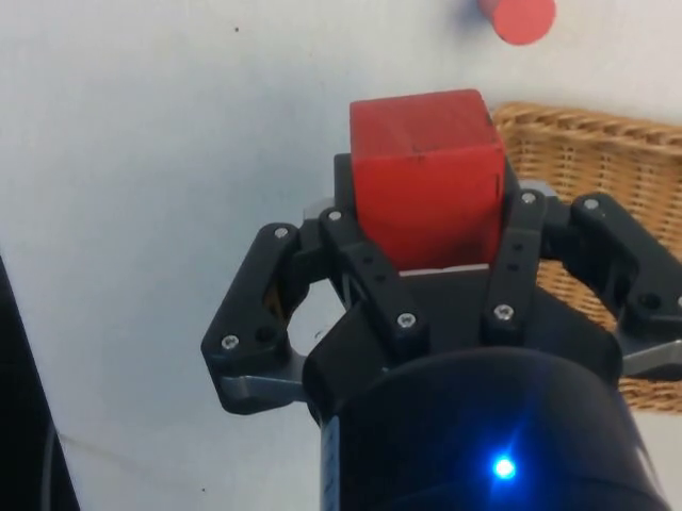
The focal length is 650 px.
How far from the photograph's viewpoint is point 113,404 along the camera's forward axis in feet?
1.737

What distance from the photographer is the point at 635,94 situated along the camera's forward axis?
0.378 m

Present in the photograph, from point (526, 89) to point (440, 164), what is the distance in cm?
22.8

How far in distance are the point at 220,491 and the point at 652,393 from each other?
0.368m

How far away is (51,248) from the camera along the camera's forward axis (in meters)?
0.450

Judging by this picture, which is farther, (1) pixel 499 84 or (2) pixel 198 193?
(2) pixel 198 193

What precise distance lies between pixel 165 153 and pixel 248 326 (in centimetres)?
28.2

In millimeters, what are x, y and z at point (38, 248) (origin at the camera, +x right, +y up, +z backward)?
(-209, 13, -450)

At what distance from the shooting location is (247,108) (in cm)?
39.0

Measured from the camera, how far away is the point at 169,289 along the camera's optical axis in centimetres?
46.5

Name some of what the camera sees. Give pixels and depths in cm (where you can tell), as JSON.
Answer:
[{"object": "red cylinder", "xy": [519, 16]}, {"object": "red cube", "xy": [426, 171], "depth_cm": 17.9}]

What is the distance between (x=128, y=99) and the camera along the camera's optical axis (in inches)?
15.35

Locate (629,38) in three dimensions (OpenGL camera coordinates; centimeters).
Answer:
(15.8, 12.6, -36.1)

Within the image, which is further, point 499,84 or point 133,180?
point 133,180

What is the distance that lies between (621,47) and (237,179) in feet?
0.782

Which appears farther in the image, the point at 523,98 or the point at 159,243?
the point at 159,243

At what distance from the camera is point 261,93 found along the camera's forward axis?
38.4 cm

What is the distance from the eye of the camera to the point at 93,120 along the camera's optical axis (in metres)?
0.398
